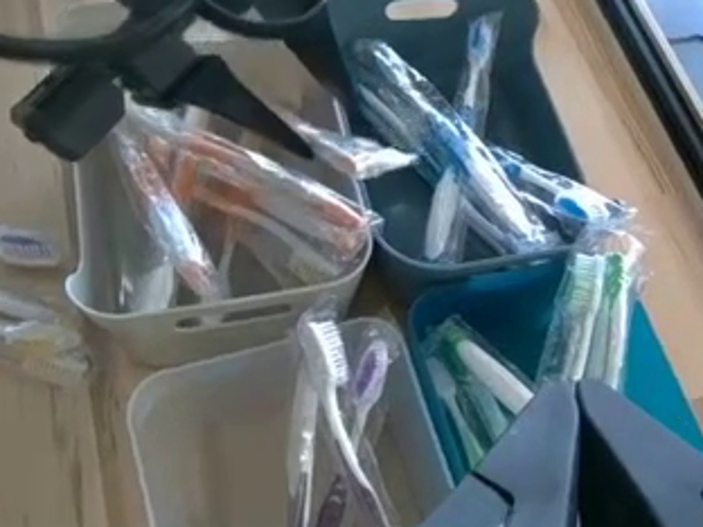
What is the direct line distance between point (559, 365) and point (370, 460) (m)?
0.104

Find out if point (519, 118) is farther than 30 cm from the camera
yes

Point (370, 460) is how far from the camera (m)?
0.341

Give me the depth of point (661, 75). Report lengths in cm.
52.5

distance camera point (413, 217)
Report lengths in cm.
45.6

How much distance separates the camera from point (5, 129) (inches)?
19.4

